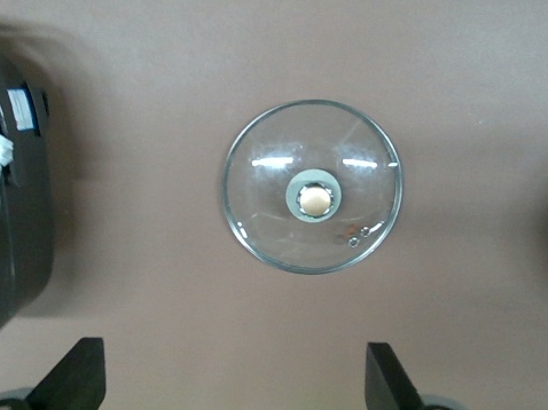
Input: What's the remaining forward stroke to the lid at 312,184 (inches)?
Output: 15.3 inches
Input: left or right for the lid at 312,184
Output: right
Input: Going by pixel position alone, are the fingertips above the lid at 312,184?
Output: no
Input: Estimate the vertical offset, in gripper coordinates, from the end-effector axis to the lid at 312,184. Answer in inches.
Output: 1.8 inches up
